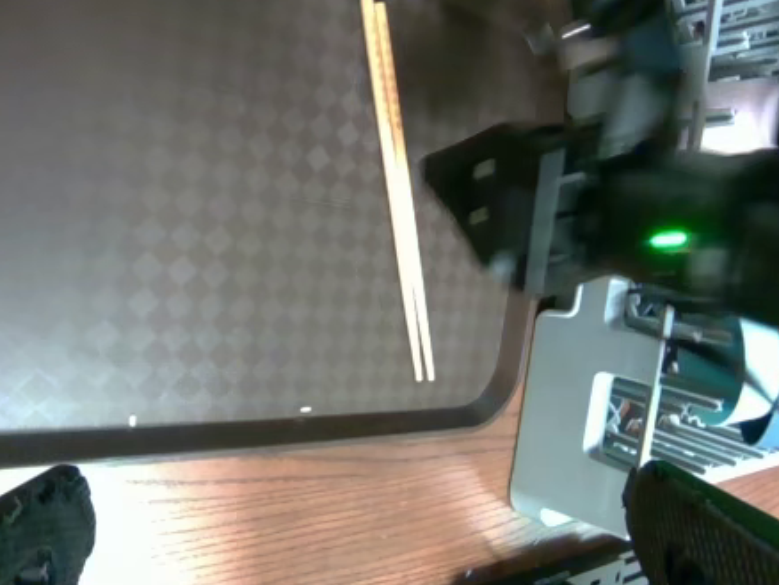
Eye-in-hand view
> Compared with the jaws, is the chopstick near (376, 25) on the left or the right?
right
> What's the forward offset of the chopstick near (376, 25) from the fingertips along the tool axis?
303 mm
